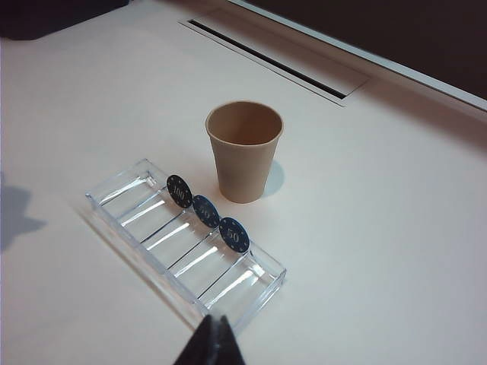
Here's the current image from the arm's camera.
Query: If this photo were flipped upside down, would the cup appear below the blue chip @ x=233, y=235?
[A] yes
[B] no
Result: A
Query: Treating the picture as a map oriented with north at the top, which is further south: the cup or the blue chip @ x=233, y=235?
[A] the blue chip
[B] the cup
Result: A
